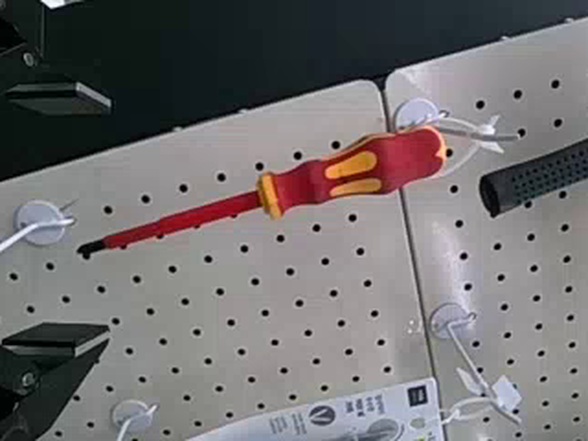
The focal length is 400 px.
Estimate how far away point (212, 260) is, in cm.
31.2
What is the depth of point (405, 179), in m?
0.203
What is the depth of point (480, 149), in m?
0.303
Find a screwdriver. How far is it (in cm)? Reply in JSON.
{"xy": [355, 171], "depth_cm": 20.2}
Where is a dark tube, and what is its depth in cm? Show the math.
Pixel: (585, 160)
Edge pixels: (573, 144), (586, 178)
Apparent size = √((586 − 573)² + (178 − 144)²) = 36 px
Real size ≈ 2.1 cm
Distance = focal length × real size ÷ apparent size = 400 × 2.1 ÷ 36 = 23.3 cm
